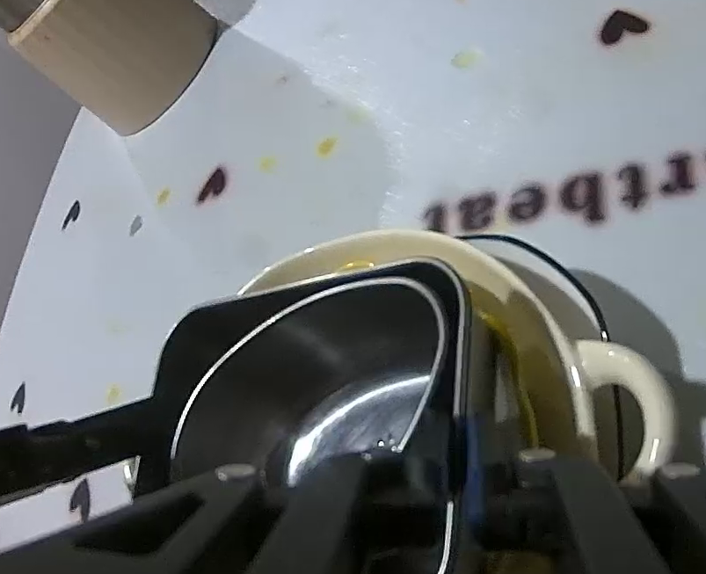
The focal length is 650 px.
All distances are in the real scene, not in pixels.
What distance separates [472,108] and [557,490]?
0.931 feet

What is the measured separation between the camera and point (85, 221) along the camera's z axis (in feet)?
1.830

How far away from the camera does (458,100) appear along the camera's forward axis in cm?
34.6

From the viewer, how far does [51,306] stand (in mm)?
536

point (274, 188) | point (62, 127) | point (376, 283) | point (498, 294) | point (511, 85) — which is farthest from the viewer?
point (62, 127)

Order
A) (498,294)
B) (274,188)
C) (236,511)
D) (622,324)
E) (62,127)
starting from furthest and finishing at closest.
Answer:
(62,127)
(274,188)
(622,324)
(498,294)
(236,511)

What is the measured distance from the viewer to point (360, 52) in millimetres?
417

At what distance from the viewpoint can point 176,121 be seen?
1.733 feet

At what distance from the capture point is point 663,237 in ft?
0.803

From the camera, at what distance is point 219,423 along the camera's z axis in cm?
19.9

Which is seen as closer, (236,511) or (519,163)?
(236,511)

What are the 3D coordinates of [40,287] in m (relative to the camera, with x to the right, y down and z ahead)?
(-0.296, 0.001, 0.566)

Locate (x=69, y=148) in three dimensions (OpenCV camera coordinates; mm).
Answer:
(-317, -149, 663)

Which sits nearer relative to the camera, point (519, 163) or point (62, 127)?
point (519, 163)

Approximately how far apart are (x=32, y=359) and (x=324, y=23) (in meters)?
0.371

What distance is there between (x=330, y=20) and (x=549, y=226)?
0.880 feet

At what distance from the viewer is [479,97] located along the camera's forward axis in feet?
1.109

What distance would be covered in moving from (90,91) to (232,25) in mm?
140

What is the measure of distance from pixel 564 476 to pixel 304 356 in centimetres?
11.8

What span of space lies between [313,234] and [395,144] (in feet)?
0.222

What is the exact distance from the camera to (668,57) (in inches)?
10.90

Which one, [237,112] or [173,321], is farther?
[237,112]

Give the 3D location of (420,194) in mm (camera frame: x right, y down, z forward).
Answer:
(34, -48, 333)
